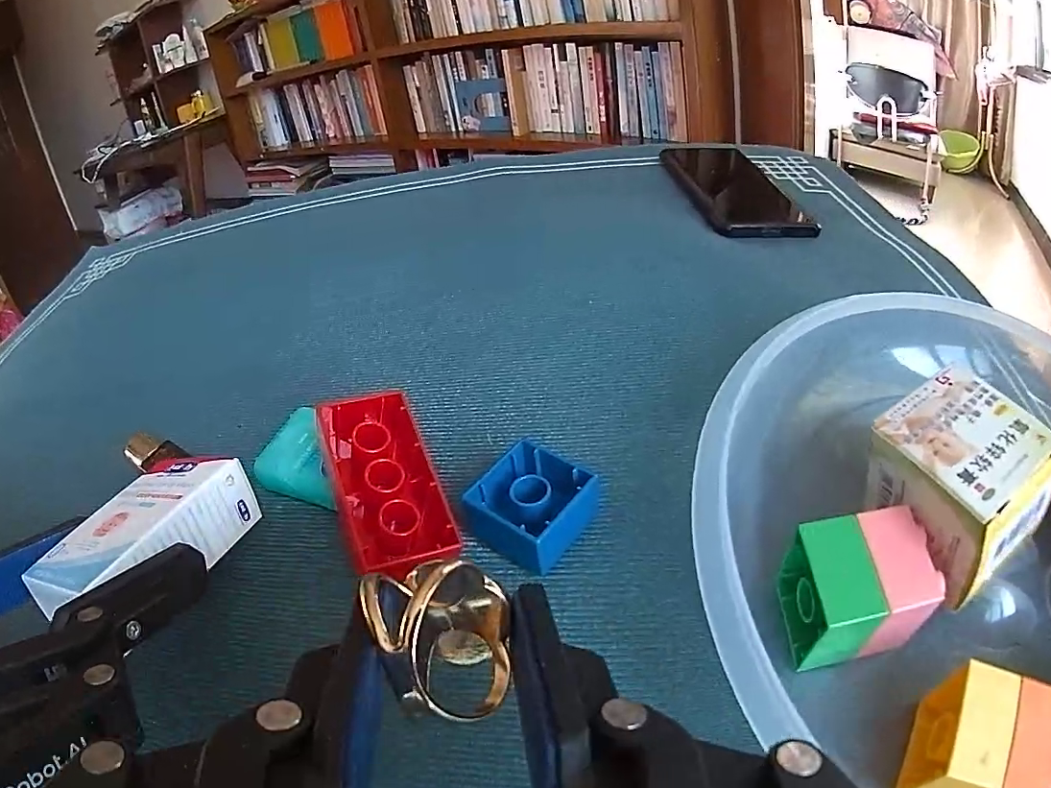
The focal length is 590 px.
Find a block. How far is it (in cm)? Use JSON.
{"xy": [536, 500], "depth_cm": 18.6}
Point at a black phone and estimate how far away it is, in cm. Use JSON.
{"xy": [728, 188], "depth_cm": 35.8}
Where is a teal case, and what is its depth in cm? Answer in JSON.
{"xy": [291, 465], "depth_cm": 21.9}
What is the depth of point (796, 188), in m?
0.37
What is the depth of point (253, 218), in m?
0.50
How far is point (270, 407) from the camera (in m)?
0.27
